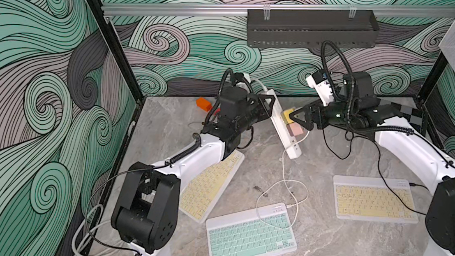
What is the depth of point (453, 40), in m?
0.993
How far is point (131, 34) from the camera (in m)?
1.064
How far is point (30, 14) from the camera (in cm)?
71.4
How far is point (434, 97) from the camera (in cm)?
120.2
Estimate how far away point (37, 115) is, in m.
0.733
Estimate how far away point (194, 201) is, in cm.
92.8
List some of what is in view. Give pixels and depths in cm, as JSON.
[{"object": "green wireless keyboard", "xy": [259, 233], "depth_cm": 87.8}]
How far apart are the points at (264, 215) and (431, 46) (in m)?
0.853
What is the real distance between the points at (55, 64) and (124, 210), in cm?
52.7
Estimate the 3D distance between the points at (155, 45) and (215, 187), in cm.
57.5
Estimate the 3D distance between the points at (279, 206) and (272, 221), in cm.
5.1
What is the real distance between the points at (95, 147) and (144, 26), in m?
0.442
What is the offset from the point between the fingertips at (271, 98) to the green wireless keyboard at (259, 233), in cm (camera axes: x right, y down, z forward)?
-3.5, 39.8, -2.5
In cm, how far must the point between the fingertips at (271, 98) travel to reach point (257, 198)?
31.5
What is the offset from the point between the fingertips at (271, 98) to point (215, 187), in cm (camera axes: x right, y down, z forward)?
-17.2, 27.1, 2.4
